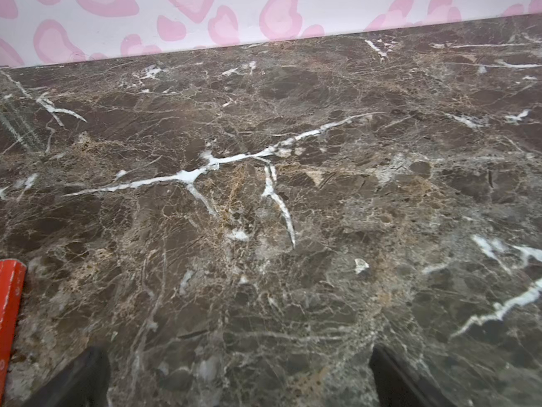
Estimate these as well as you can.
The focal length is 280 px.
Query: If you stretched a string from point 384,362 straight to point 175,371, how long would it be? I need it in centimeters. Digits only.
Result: 10.9
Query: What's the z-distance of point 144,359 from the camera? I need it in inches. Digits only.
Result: 5.8
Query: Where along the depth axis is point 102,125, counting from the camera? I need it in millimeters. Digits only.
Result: 255
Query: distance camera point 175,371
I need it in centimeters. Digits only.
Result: 14.7
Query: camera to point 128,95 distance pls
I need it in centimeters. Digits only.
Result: 28.4
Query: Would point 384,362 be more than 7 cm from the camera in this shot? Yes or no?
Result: Yes
